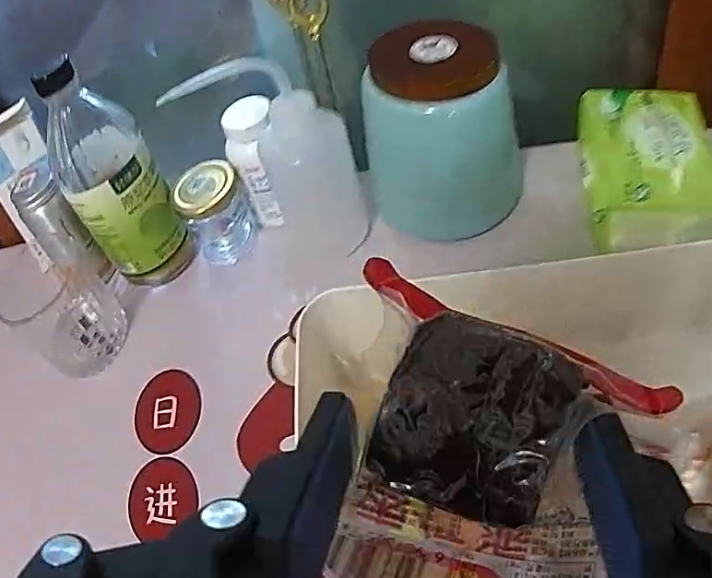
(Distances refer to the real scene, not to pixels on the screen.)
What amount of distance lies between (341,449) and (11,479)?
40.1cm

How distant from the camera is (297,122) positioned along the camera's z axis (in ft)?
1.142

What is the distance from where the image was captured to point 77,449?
0.376 m

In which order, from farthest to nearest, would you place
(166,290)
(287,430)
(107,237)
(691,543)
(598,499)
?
(166,290) > (107,237) > (287,430) > (598,499) > (691,543)

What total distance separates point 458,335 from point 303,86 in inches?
14.73

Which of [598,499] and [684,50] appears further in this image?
[684,50]

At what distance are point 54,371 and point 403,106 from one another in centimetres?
34.5

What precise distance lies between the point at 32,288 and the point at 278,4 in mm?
342

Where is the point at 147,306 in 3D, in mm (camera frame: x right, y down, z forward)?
(-171, 15, 441)

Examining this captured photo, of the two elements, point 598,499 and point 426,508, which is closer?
point 598,499

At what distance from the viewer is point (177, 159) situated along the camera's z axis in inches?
18.22

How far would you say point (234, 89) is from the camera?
1.423 ft

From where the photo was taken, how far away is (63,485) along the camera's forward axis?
36.1 centimetres

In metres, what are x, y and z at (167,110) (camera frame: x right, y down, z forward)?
(-0.162, -0.145, 0.440)

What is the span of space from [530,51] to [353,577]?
0.442 m

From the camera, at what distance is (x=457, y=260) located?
0.407 m

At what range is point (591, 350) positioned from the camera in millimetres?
337

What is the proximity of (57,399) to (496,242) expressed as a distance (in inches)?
14.44

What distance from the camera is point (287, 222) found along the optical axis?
40.9 centimetres

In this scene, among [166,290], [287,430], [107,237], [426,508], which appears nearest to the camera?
[426,508]

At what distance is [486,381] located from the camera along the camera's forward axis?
0.375 feet

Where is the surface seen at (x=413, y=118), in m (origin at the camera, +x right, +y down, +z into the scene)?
(0.033, -0.104, 0.335)
